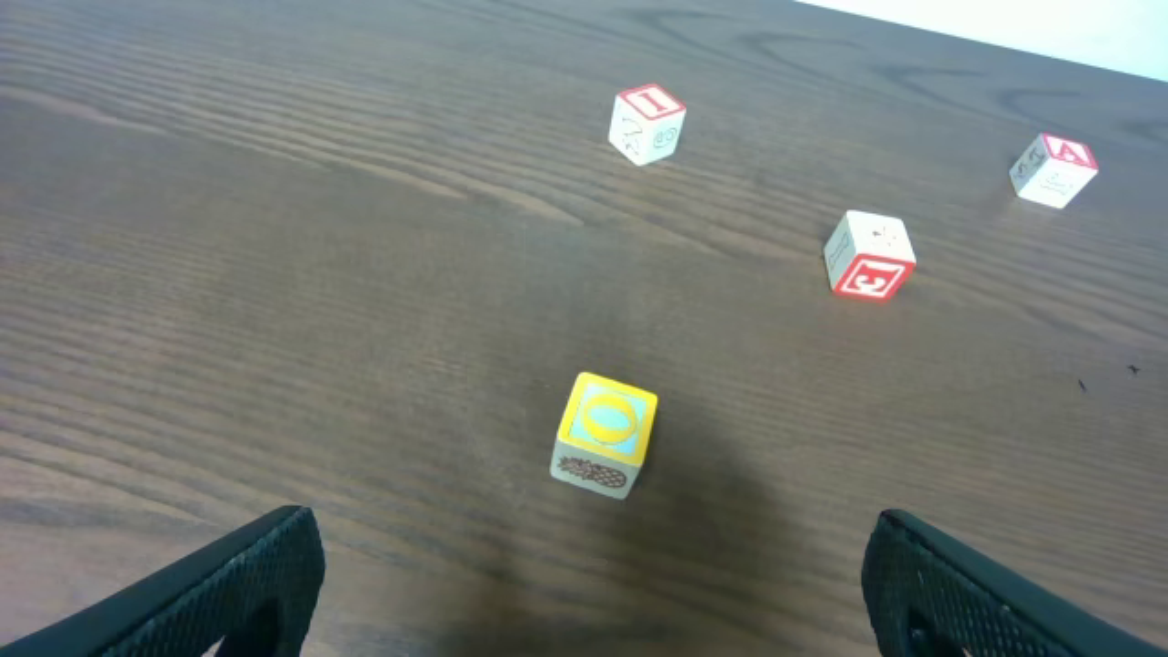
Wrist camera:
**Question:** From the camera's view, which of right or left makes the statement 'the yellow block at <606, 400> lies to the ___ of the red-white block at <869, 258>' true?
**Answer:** Left.

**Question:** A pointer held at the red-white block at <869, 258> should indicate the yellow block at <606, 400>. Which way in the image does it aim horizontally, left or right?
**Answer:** Left.

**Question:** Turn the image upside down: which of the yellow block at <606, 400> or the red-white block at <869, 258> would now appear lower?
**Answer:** The red-white block.

